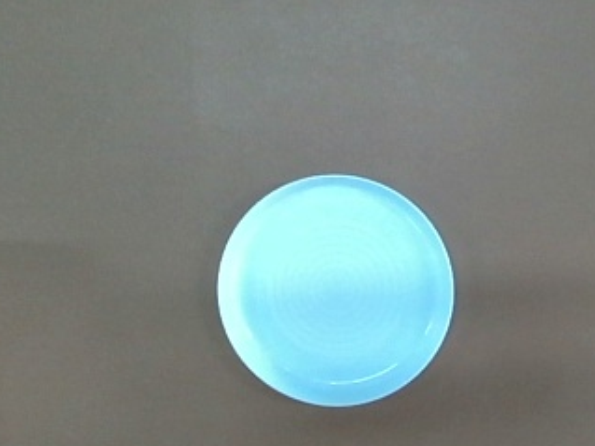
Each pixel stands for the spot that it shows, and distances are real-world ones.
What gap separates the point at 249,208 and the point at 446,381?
213 millimetres

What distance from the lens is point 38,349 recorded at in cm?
61.5

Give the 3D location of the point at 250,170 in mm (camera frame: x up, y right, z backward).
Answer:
(40, -35, -581)

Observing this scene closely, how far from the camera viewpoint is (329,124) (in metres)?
0.570

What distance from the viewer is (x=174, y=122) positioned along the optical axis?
1.916ft

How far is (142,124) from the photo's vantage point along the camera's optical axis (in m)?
0.587

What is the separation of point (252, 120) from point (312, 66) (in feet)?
0.204

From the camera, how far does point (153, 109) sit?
23.03 inches

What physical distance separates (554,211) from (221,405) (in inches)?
12.40

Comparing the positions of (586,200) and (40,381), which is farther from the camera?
(40,381)

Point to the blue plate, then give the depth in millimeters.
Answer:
(336, 290), 579 millimeters

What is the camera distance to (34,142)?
59.8cm

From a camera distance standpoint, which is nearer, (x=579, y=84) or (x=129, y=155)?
(x=579, y=84)

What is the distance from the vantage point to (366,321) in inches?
22.75

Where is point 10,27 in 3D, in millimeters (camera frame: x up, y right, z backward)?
(148, -216, -592)

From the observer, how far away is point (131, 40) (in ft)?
1.909

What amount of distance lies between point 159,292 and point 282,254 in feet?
0.345
